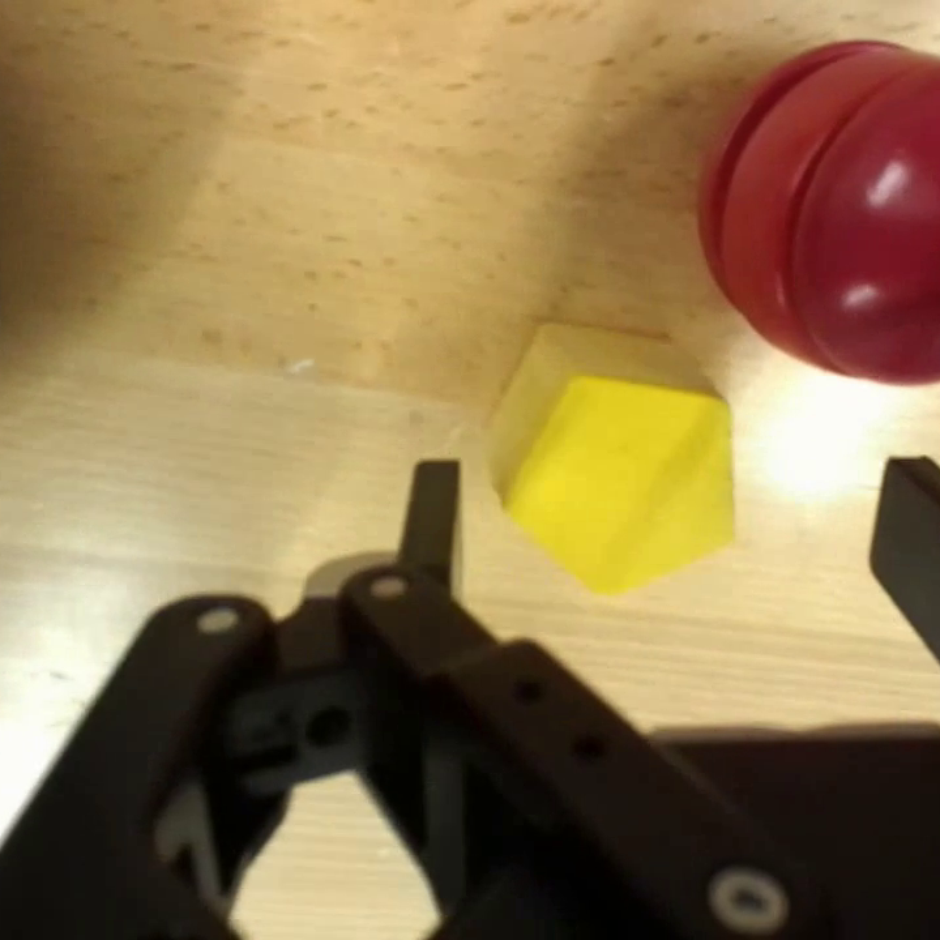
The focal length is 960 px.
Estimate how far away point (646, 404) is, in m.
0.16
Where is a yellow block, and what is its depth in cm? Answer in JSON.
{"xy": [612, 419], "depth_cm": 16.1}
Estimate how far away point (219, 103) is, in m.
0.17
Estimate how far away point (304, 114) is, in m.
0.17
